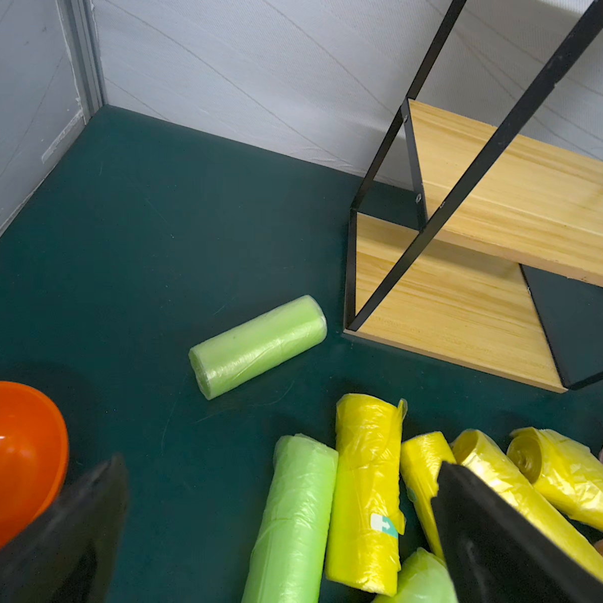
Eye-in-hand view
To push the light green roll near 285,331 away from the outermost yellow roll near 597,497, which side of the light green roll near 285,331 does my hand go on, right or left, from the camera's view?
right
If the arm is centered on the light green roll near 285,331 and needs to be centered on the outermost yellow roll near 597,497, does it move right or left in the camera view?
right
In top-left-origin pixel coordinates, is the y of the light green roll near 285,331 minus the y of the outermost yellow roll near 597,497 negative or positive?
negative
